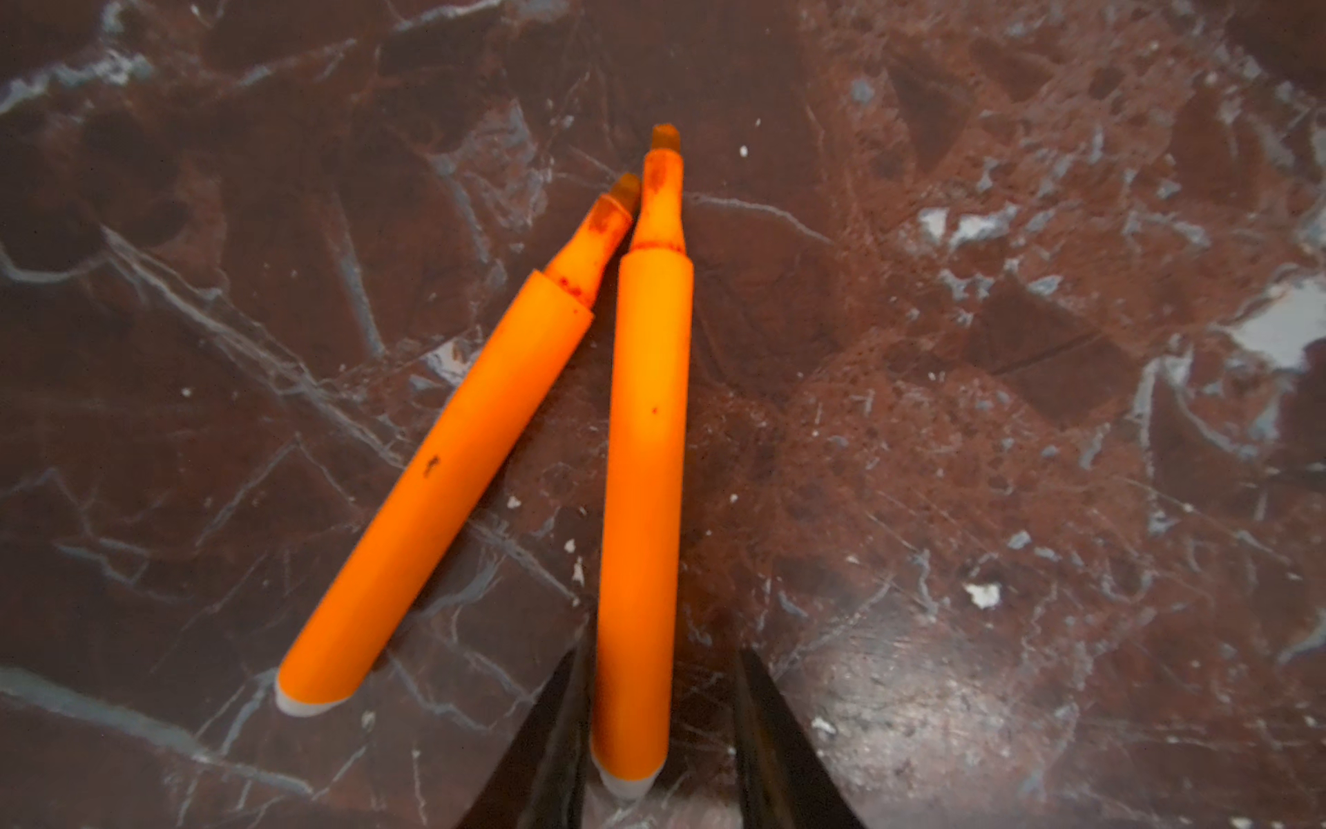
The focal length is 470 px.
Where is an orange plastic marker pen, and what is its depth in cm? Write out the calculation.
Position in the image: (439, 488)
Edge pixels: (294, 715), (637, 179)
Apparent span = √((637 − 294)² + (715 − 179)²) = 636 px
Actual span ≈ 12.3 cm
Distance = focal length × actual span / apparent span = 470 × 12.3 / 636 = 9.1 cm
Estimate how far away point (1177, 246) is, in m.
0.094
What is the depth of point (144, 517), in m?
0.111
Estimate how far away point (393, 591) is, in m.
0.095
